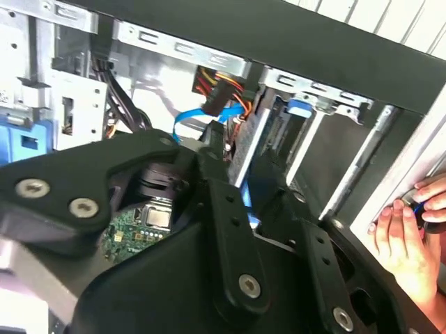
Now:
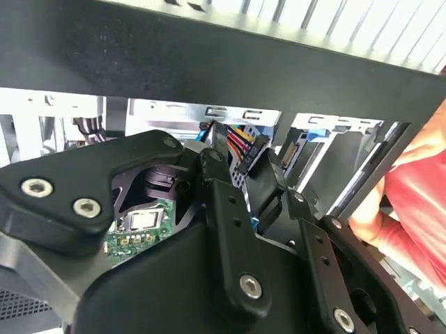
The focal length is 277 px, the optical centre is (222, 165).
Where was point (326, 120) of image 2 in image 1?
[299, 84]
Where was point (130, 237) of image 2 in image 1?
[144, 233]
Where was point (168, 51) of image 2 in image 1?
out of view
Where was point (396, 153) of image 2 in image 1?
[393, 146]
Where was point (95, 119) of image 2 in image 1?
[100, 54]
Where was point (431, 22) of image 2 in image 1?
out of view
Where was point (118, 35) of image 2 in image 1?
out of view
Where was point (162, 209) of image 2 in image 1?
hidden
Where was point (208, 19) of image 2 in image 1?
out of view
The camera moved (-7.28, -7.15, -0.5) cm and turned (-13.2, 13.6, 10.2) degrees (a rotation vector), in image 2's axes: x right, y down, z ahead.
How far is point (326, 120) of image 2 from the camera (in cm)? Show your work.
Same point in image 1: (299, 84)
Lens distortion: small
Without the rotation = (299, 84) rotated by (13.2, -13.6, -10.2) degrees = (213, 5)
Parallax in y = 5 − 120 = -115 px
Pixels from centre = 5 − 165 = -160 px
Depth = (focal length × move down − pixels from centre × move ahead) ÷ parallax = (277 × (-7.15) − (-160) × (-0.5)) ÷ (-115) = (-1980.55 − 80) ÷ (-115) = -2060.55 ÷ (-115) = 17.9 cm
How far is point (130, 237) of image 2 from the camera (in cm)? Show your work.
Same point in image 1: (144, 233)
Lens distortion: small
Without the rotation = (144, 233) rotated by (13.2, -13.6, -10.2) degrees = (80, 191)
Parallax in x = 80 − 130 = -50 px
Pixels from centre = 80 − 222 = -142 px
Depth = (focal length × move right − pixels from centre × move ahead) ÷ parallax = (277 × (-7.28) − (-142) × (-0.5)) ÷ (-50) = (-2016.56 − 71) ÷ (-50) = -2087.56 ÷ (-50) = 41.8 cm
